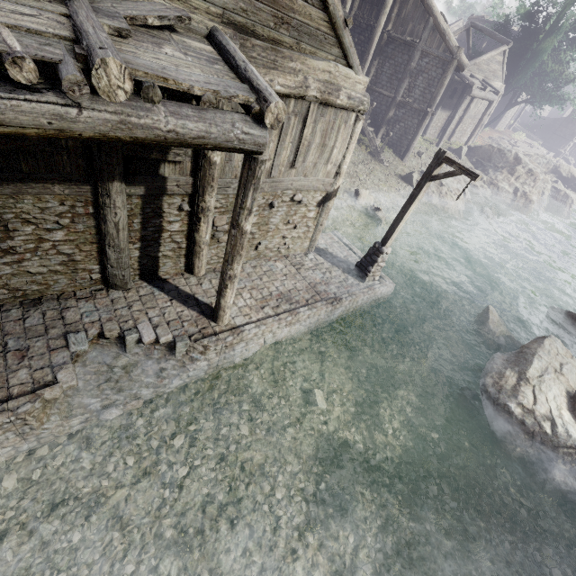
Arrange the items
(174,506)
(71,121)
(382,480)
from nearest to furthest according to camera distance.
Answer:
(71,121), (174,506), (382,480)

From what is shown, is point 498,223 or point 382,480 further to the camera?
point 498,223

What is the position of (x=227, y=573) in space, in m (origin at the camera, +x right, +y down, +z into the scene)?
(-1.14, 5.34, 5.38)

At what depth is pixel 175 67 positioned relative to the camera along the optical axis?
404 cm

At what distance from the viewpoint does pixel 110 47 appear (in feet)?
10.6

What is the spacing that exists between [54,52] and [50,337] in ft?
17.7

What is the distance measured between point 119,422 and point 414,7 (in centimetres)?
2588

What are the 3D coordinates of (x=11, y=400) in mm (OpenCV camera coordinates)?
(-4891, 1980, 5090)

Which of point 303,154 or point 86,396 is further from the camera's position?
point 303,154

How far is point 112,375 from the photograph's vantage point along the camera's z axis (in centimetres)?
695

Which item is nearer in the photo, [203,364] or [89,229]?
[89,229]

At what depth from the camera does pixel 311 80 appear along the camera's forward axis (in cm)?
688

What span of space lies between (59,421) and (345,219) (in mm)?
13979

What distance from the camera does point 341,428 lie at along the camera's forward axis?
26.2 ft

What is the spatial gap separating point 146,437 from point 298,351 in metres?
4.72

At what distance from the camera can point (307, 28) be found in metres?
6.14

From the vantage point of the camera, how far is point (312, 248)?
469 inches

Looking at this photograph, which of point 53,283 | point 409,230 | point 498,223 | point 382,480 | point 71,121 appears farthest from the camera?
point 498,223

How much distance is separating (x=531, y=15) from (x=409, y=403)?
43014 mm

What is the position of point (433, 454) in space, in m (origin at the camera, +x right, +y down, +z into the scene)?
(4.12, 4.74, 8.17)

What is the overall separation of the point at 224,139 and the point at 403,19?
852 inches

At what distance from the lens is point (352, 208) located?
54.0 feet

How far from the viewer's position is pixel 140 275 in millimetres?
8039
